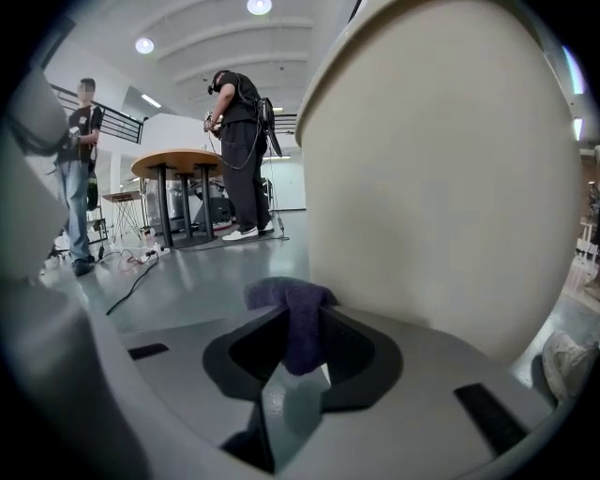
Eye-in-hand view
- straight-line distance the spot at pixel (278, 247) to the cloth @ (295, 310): 86.0 cm
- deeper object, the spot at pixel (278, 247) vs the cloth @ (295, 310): The spot at pixel (278, 247)
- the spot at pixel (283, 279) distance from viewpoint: 11.5 cm
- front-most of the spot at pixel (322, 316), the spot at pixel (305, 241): The spot at pixel (322, 316)
